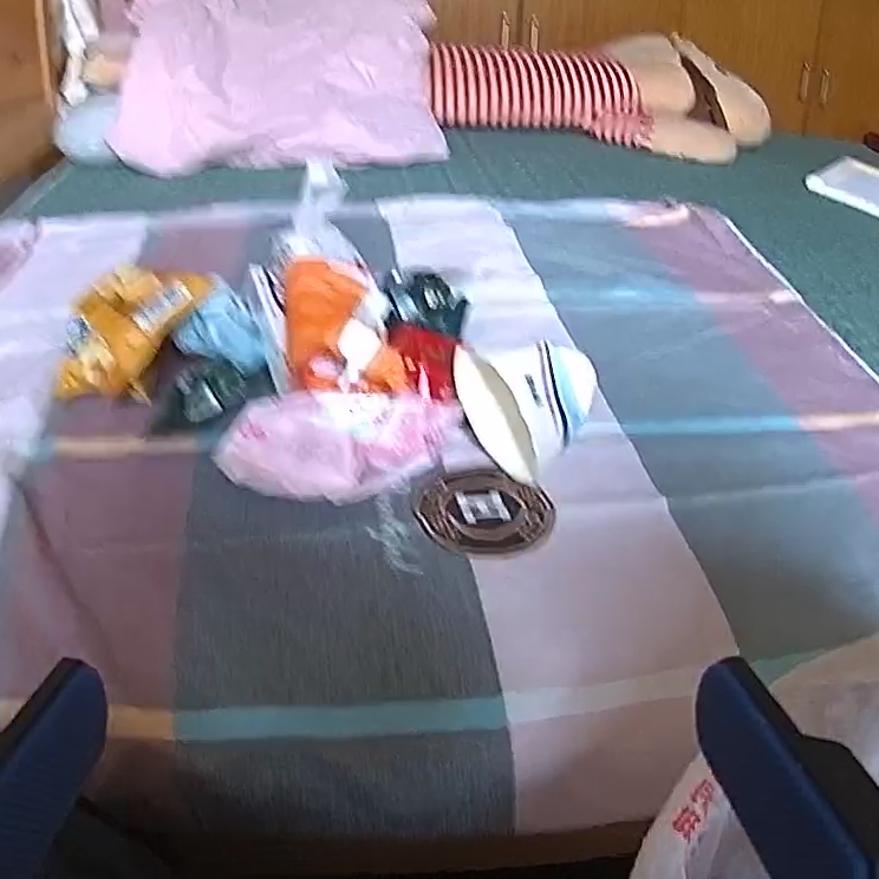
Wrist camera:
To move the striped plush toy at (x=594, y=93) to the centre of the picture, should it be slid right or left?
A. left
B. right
A.

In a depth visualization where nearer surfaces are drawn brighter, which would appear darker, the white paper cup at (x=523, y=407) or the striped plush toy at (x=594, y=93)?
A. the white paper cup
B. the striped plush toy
B.

